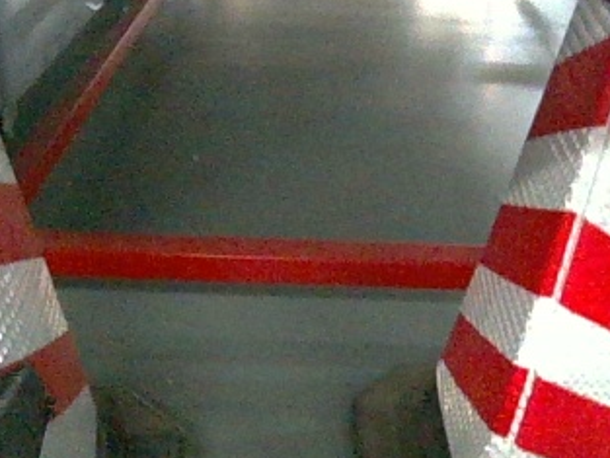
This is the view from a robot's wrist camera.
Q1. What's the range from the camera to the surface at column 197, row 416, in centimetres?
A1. 84.6

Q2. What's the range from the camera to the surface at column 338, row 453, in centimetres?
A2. 81.0

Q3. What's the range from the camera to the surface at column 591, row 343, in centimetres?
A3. 56.0

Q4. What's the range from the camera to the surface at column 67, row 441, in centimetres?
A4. 59.9

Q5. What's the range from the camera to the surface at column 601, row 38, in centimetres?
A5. 50.3

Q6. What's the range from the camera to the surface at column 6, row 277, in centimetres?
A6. 51.7

